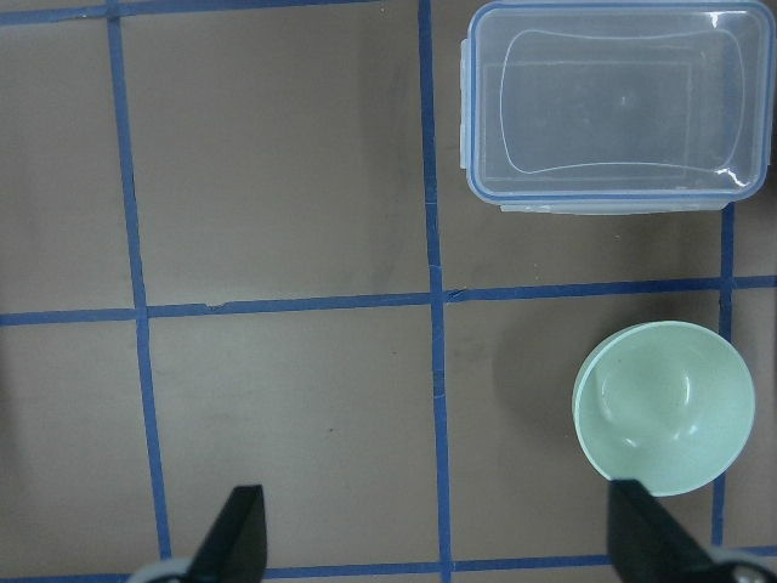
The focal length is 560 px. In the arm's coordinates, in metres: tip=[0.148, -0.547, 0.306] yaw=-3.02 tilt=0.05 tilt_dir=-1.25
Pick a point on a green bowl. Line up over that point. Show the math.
Green bowl: pixel (664, 394)
Going straight down, the gripper lands at: (410, 337)
Gap right in the image ≈ 0.209 m
Gap up in the image ≈ -0.051 m
Image right, in the arm's axes = (cos(yaw), sin(yaw)) = (cos(-3.02), sin(-3.02)) = (-0.993, -0.121)
Image up, in the arm's axes = (-sin(yaw), cos(yaw)) = (0.121, -0.993)
Move = gap right · image right + gap up · image up = 0.209 · (-0.993, -0.121) + (-0.051) · (0.121, -0.993) = (-0.214, 0.025) m
New position = tip + move = (0.148, -0.547) + (-0.214, 0.025) = (-0.066, -0.522) m
Length of the move = √((-0.214)² + 0.025²) = 0.215 m
Lined up before the move (within 0.02 m)? 0.215 ≥ 0.02, so no
